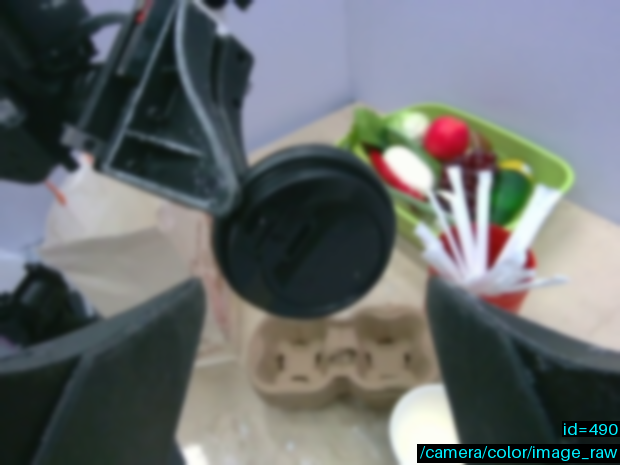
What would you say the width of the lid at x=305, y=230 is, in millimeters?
81 millimetres.
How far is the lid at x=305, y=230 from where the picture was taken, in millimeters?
169 millimetres.
